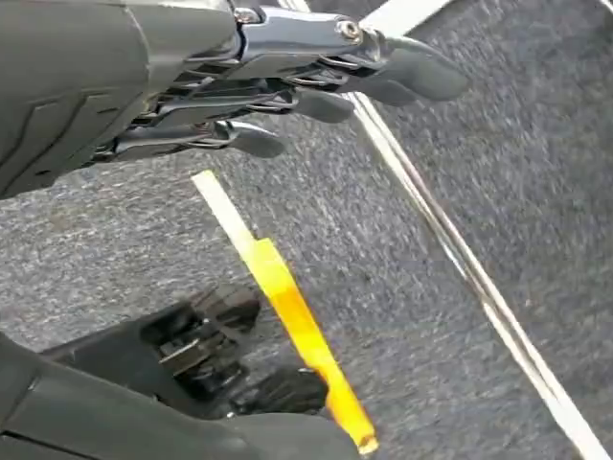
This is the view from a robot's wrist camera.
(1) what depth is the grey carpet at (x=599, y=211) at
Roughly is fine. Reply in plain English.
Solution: I'd estimate 51 centimetres.
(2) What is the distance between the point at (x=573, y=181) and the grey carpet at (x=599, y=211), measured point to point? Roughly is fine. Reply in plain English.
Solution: 5 centimetres
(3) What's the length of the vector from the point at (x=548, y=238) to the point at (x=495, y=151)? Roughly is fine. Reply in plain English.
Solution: The distance is about 13 centimetres.
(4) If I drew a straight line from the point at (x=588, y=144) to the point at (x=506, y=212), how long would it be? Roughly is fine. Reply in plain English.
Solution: That's roughly 14 centimetres.
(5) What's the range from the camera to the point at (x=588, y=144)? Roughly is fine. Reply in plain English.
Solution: Approximately 52 centimetres.
